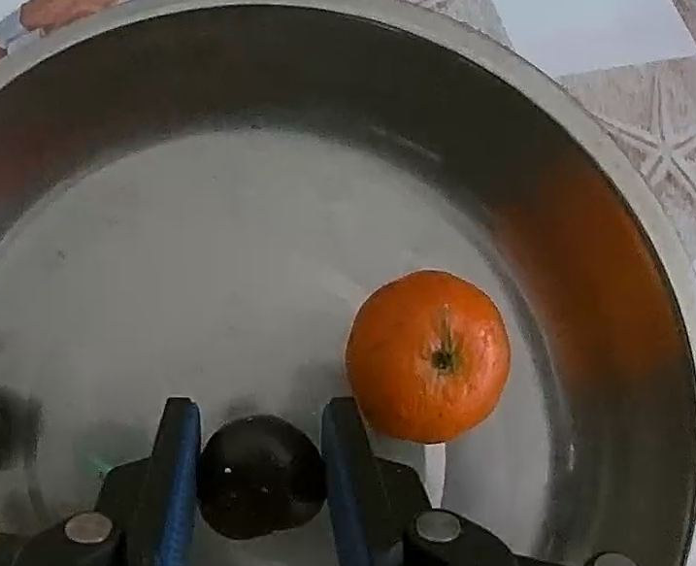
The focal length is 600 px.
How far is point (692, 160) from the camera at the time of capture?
155 millimetres

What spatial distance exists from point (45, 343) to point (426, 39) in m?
0.131

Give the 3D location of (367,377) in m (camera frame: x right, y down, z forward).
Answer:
(0.004, 0.020, 0.126)

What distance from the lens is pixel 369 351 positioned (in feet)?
0.409

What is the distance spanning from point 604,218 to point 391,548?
0.283 feet

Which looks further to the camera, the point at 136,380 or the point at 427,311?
the point at 136,380

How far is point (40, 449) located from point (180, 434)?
74 millimetres

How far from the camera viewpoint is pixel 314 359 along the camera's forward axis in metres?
0.150

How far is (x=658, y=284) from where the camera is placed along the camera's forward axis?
118mm

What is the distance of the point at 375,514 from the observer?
0.286 ft

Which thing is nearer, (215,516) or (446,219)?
(215,516)

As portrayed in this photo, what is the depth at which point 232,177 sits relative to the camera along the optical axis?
6.24 inches

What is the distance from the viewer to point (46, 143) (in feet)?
0.494

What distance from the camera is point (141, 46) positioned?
5.54 inches

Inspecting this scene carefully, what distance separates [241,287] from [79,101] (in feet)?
0.227

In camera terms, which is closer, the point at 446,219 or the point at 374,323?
the point at 374,323

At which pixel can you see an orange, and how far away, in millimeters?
[427, 357], 120 millimeters

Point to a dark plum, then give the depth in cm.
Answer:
[259, 475], 11.1 cm

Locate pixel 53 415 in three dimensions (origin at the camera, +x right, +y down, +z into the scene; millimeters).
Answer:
(-82, 38, 150)
